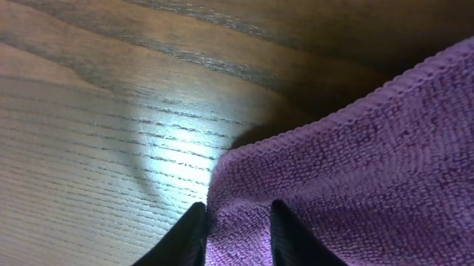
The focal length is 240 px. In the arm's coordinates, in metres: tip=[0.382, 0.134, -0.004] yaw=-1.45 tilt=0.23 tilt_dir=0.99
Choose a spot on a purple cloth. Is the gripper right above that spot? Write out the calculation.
Purple cloth: pixel (355, 170)
Going straight down, the gripper lands at: (234, 219)
Error right in the image ~ 0.041 m
Error up in the image ~ 0.025 m
Image right, in the arm's axes = (cos(yaw), sin(yaw)) = (cos(-1.45), sin(-1.45)) = (0.121, -0.993)
Image up, in the arm's axes = (-sin(yaw), cos(yaw)) = (0.993, 0.121)
Move = error right * image right + error up * image up = 0.041 * (0.121, -0.993) + 0.025 * (0.993, 0.121) = (0.030, -0.038) m
Target = tip + move = (0.382, 0.134) + (0.030, -0.038) = (0.412, 0.096) m
Length of the move = sqrt(0.030**2 + (-0.038)**2) = 0.048 m
Lined up (within 0.02 m)? 0.048 >= 0.02, so no
